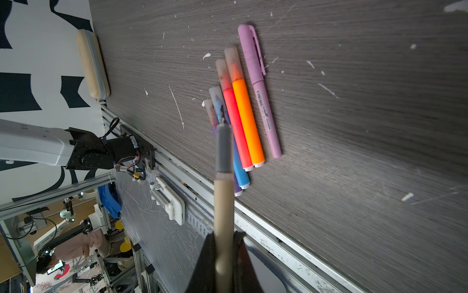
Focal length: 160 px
Would a 1 in slot accommodate the beige pencil case widthwise? Answer: No
Which one is closer to the lens, the metal rail or the beige pencil case, in this image? Answer: The metal rail
What is the distance between the metal rail located at x=252, y=215 and the beige pencil case located at x=92, y=65, measured point to point? Answer: 23.1 in
